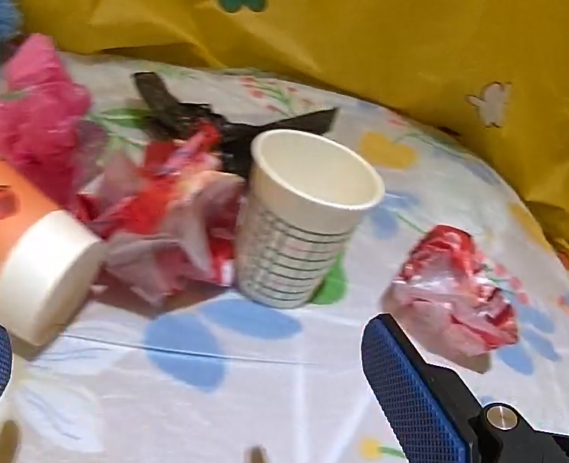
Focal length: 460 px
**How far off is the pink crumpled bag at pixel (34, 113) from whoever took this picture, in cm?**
17.9cm or so.

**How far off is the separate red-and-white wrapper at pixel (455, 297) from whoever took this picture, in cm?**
25.9cm or so.

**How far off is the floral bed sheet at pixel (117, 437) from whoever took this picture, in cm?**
15.9cm or so.

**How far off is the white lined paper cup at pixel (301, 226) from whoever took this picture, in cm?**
21.1cm or so.

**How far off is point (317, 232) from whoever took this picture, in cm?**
21.3cm or so.

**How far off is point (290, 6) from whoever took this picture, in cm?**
45.8cm or so.

